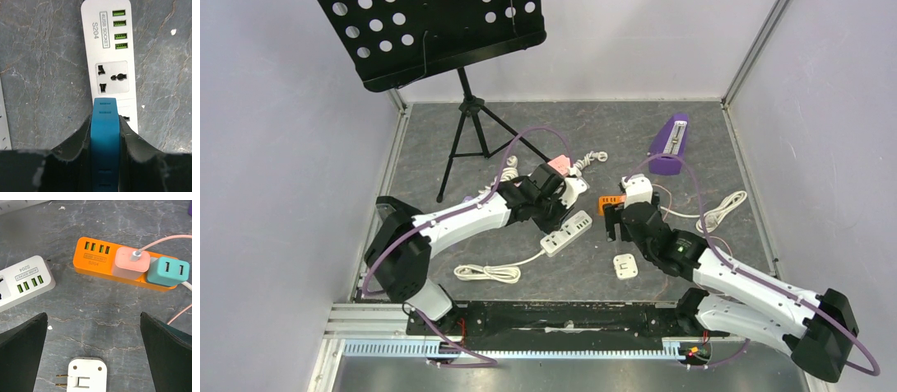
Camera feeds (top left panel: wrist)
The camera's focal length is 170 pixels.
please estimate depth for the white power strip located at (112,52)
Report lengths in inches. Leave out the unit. 6.9
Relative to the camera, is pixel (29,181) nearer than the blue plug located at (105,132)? Yes
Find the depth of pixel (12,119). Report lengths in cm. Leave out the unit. 23.0
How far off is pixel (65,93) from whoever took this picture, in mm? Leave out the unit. 220
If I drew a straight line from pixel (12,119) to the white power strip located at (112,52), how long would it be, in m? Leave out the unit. 0.154
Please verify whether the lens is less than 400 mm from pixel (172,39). Yes
